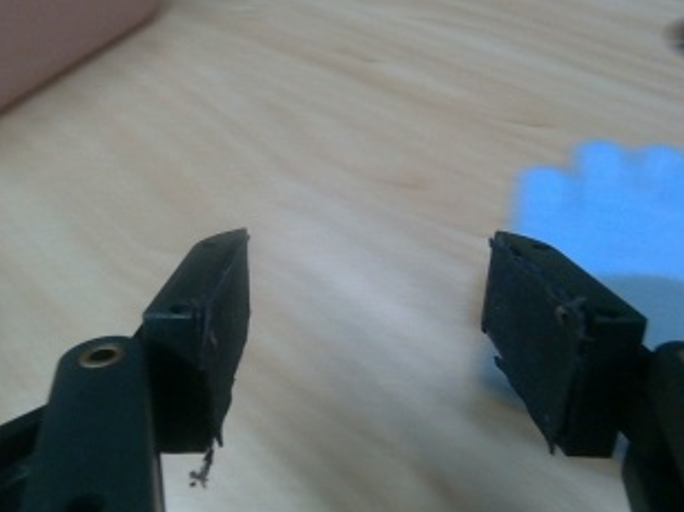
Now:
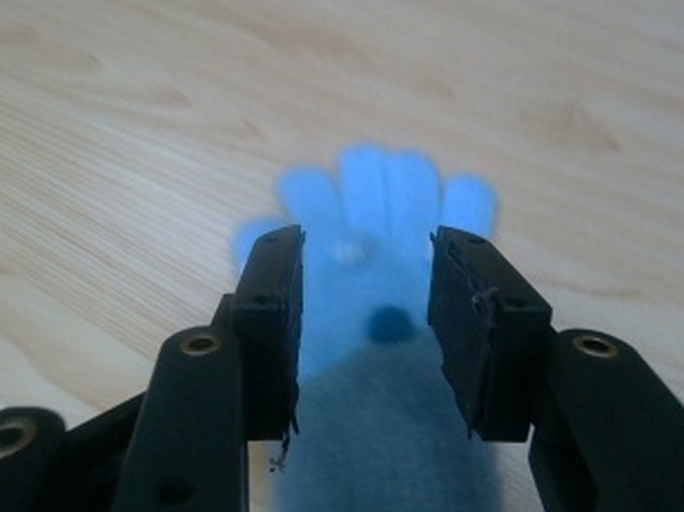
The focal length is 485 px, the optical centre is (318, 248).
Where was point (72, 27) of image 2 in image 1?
[470, 179]
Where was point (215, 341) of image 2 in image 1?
on the gripper
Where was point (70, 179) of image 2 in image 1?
hidden
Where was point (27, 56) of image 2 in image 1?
[431, 214]
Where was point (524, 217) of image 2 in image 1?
out of view
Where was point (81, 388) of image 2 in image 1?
out of view
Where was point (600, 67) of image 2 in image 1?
out of view
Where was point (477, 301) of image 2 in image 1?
on the gripper
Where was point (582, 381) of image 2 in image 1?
on the gripper
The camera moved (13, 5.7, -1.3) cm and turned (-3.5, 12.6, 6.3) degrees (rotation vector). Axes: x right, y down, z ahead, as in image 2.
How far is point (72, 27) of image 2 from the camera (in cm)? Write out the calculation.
Same point in image 1: (470, 179)
Lens distortion: small
With the camera's turn undone = (470, 179) rotated by (3.5, -12.6, -6.3) degrees = (350, 142)
Shift in x = 350 - 72 = 278 px
Pixels from centre = 350 - 318 = 32 px
Depth = (focal length × move right - pixels from centre × move ahead) / shift = (485 × 13 - 32 × (-1.3)) / 278 = (6305 - (-41.6)) / 278 = 6346.6 / 278 = 22.8 cm
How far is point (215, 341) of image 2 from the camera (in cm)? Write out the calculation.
Same point in image 1: it moves with the camera, so can't triangulate
Depth by eye ≈ 7.3 cm
